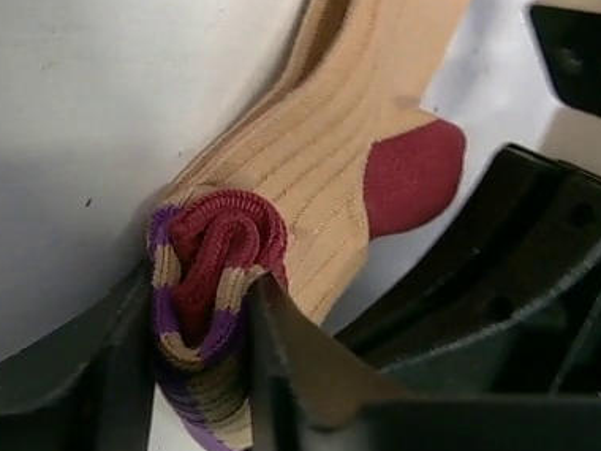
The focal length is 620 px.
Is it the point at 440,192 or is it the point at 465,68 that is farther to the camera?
the point at 465,68

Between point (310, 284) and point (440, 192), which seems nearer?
point (310, 284)

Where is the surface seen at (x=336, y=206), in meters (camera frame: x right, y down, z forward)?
(0.010, -0.006, 0.183)

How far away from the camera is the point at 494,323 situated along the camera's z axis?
174mm

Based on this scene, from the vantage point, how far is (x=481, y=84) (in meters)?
0.268

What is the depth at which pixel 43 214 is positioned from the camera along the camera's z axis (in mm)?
120

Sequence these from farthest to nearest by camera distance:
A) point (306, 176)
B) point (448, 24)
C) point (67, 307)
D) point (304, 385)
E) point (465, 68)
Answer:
1. point (465, 68)
2. point (448, 24)
3. point (306, 176)
4. point (67, 307)
5. point (304, 385)

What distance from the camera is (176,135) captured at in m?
0.141

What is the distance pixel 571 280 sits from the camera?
0.556 feet

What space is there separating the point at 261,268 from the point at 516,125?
8.71 inches

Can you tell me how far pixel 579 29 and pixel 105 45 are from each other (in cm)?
13.5

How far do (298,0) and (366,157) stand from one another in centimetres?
5.2

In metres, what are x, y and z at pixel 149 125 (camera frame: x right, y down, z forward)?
(-0.034, -0.022, 0.134)

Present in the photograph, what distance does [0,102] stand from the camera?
10.5 cm

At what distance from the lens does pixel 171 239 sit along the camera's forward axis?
13.7cm

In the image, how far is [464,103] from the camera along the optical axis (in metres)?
0.261

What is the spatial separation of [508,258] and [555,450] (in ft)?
0.504

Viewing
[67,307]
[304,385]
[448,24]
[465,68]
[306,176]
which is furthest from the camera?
[465,68]

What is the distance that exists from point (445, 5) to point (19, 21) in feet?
0.463

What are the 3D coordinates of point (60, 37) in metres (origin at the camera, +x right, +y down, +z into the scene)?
(-0.045, -0.035, 0.110)

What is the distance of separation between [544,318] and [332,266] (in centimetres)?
6.0

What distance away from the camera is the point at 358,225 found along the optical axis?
194mm

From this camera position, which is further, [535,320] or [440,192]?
[440,192]
